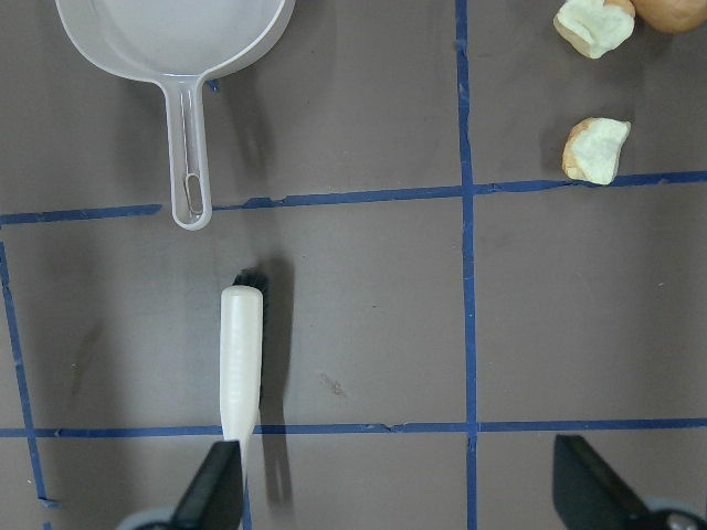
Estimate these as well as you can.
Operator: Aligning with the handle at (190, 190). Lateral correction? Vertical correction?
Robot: left 15.3 cm and up 9.0 cm
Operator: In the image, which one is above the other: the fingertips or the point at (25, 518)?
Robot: the fingertips
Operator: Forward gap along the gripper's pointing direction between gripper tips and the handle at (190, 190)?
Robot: 28.6 cm
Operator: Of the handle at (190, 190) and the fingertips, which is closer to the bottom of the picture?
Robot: the fingertips
